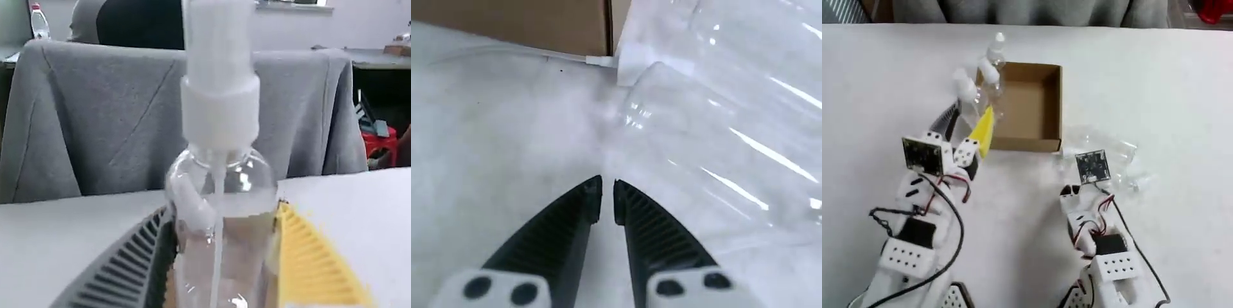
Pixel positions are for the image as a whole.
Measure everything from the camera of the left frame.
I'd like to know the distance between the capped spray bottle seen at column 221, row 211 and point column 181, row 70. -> About 35.0 centimeters.
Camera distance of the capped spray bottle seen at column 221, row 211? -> Maybe 10.3 centimeters.
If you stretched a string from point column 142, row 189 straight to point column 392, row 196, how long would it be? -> It comes to 37.0 centimeters.
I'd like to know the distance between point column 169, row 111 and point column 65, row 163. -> It's about 16.0 centimeters.
